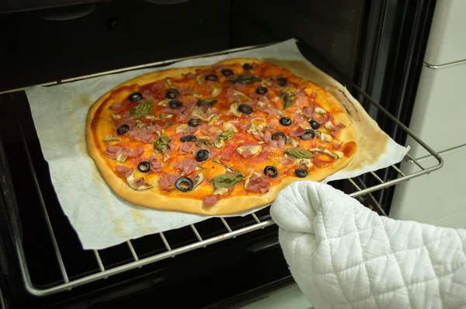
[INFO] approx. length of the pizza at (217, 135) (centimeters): 30.9
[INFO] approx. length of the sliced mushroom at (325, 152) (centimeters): 3.3
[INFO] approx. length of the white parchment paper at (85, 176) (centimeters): 38.2
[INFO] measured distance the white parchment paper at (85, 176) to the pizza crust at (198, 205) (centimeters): 13.0
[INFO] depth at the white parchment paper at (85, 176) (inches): 30.2
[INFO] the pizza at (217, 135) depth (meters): 0.837
